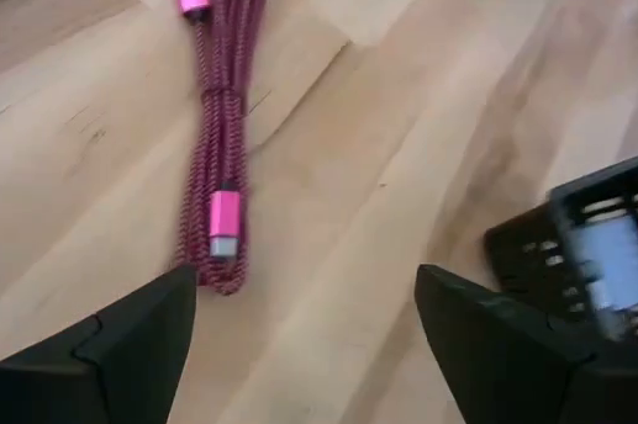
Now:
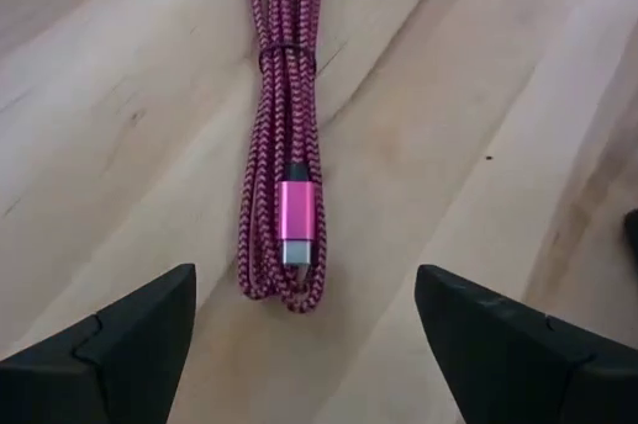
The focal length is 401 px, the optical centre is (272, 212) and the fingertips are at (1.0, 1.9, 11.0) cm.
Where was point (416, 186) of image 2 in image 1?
[325, 204]
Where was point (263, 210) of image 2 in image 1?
[199, 212]
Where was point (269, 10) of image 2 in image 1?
[213, 60]
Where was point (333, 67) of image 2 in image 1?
[260, 109]
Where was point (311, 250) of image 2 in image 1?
[237, 246]
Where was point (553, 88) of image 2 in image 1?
[431, 135]
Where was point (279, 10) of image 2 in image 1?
[220, 61]
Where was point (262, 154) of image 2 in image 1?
[200, 170]
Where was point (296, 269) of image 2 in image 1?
[225, 261]
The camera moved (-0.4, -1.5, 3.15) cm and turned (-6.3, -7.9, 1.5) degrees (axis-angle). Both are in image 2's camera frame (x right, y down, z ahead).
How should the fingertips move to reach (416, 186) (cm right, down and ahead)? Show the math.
In image 1: (325, 204)
Lens distortion: small
Corrected for the turn = (325, 204) rotated by (6.3, 7.9, -1.5) degrees = (383, 156)
Parallax in x = 383 - 416 = -33 px
Pixels from centre = 383 - 272 = 111 px
Depth = (focal length × move right - pixels from centre × move ahead) / parallax = (401 × (-0.4) - 111 × 3.15) / (-33) = (-160.4 - 349.65) / (-33) = -510.05 / (-33) = 15.5 cm
Right of the camera = (x - centre x) × depth / focal length = (416 - 272) × 15.5 / 401 = 5.6 cm
Down from the camera = (y - centre y) × depth / focal length = (186 - 212) × 15.5 / 401 = -1.0 cm
From the fingertips = (right, down, depth) - fingertips = (5.6, -1.0, 15.5) - (1.0, 1.9, 11.0) = (4.6, -2.9, 4.5) cm
Between the fingers? no
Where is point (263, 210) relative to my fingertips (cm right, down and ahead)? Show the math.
In image 1: (199, 212)
Lens distortion: small
Corrected for the turn = (199, 212) rotated by (6.3, 7.9, -1.5) degrees = (254, 169)
Parallax in y = 169 - 210 = -41 px
Pixels from centre = 169 - 212 = -43 px
Depth = (focal length × move down - pixels from centre × move ahead) / parallax = (401 × (-1.5) - (-43) × 3.15) / (-41) = (-601.5 - (-135.45)) / (-41) = -466.05 / (-41) = 11.4 cm
Right of the camera = (x - centre x) × depth / focal length = (263 - 272) × 11.4 / 401 = -0.3 cm
Down from the camera = (y - centre y) × depth / focal length = (210 - 212) × 11.4 / 401 = -0.1 cm
From the fingertips = (right, down, depth) - fingertips = (-0.3, -0.1, 11.4) - (1.0, 1.9, 11.0) = (-1.3, -2.0, 0.4) cm
Between the fingers? maybe
